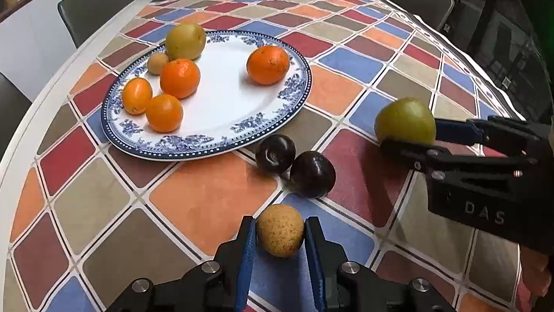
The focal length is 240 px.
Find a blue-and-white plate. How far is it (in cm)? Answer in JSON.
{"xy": [206, 148], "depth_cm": 15.9}
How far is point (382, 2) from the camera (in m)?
0.553
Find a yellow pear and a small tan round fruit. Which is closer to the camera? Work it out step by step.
Yellow pear: at (185, 40), depth: about 22.2 cm
Small tan round fruit: at (280, 238), depth: about 11.1 cm
Depths: 11.1 < 22.2
Answer: small tan round fruit
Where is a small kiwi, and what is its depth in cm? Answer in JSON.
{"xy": [157, 63], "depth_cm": 21.9}
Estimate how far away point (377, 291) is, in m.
0.061
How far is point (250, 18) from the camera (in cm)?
35.0
